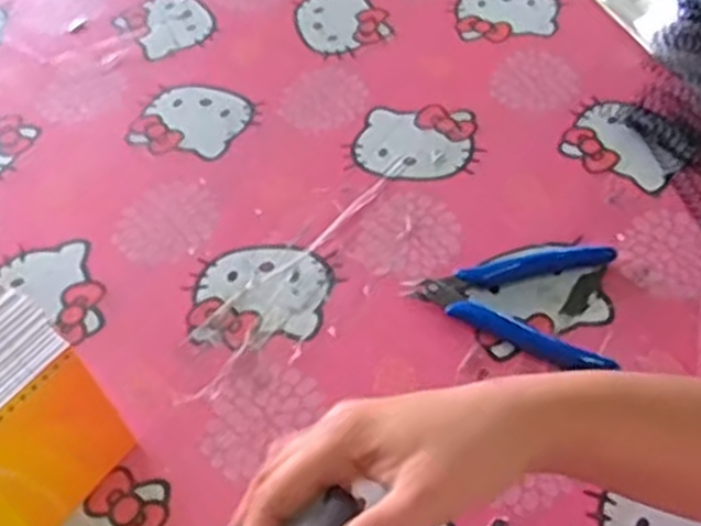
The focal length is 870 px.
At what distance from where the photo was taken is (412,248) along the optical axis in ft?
1.740

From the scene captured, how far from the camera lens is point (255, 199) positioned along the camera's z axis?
566mm

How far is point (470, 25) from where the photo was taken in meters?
0.668

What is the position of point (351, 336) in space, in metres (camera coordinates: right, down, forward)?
(0.001, 0.041, 0.491)

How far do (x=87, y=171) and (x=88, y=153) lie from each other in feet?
0.053

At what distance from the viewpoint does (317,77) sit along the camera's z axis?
25.21 inches

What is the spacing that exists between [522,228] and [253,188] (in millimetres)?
177

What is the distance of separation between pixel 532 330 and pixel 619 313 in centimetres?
5.5

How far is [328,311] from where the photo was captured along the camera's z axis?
19.82 inches

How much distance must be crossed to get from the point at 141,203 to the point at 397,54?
22.3 centimetres

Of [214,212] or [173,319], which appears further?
[214,212]

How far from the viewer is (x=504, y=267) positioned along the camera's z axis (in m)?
0.509

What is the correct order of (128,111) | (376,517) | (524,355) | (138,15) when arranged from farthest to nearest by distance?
(138,15) > (128,111) > (524,355) > (376,517)

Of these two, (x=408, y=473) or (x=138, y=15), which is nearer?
(x=408, y=473)

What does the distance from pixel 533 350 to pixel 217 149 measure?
0.849 ft

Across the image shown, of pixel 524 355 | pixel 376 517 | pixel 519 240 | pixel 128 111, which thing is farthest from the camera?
pixel 128 111

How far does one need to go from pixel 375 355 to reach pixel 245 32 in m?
0.320

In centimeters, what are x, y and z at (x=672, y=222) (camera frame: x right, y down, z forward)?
(19.8, -2.5, 52.8)

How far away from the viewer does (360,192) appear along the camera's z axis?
562mm

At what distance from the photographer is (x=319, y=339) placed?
1.611 feet

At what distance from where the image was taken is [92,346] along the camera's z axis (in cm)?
50.1

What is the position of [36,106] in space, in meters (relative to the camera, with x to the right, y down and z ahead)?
(-0.230, -0.115, 0.636)
